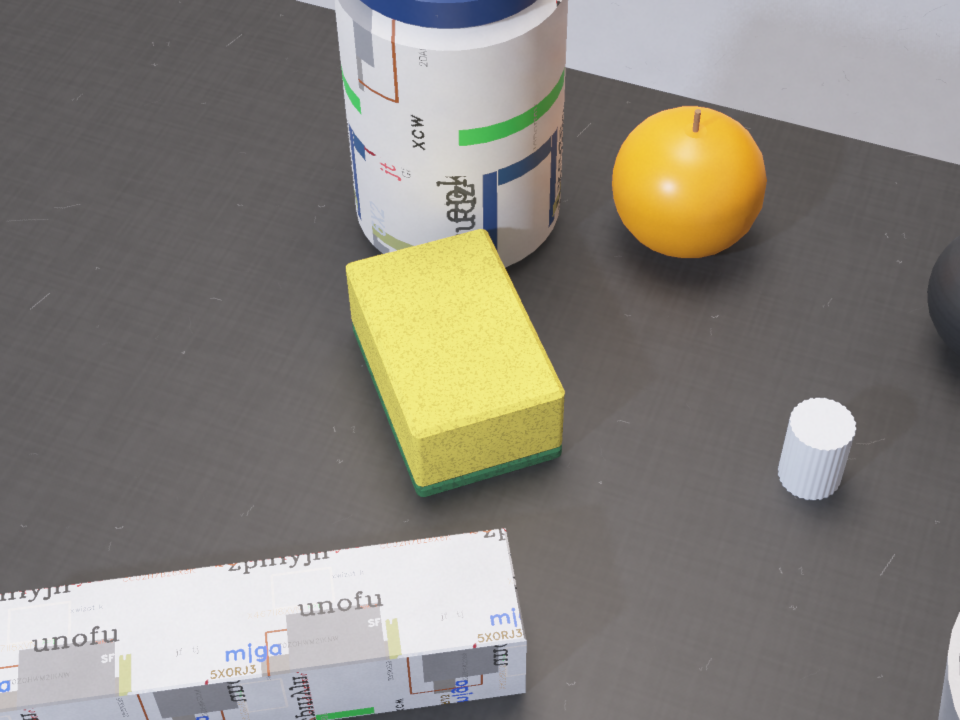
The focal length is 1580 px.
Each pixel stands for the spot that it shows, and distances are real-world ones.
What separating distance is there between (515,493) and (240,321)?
139 mm

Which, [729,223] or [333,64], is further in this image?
[333,64]

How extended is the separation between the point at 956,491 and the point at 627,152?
0.183m

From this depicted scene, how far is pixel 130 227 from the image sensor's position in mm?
672

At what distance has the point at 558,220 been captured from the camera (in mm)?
672

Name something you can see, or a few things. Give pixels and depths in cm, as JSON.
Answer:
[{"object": "sponge", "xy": [455, 362], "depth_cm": 57.3}]

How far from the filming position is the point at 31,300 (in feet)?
2.123

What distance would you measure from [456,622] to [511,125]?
190mm

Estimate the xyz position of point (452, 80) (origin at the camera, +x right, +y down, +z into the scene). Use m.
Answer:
(-0.010, -0.100, 0.563)

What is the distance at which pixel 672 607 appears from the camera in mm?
554

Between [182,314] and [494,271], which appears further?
[182,314]

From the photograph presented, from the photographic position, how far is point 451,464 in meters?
0.573

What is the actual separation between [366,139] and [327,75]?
0.445 feet

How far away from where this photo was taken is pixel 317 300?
645mm

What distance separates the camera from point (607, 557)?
0.567 metres

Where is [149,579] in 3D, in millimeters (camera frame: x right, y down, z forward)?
(-109, 72, 520)

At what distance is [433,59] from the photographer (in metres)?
0.556

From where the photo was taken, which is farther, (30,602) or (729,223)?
(729,223)
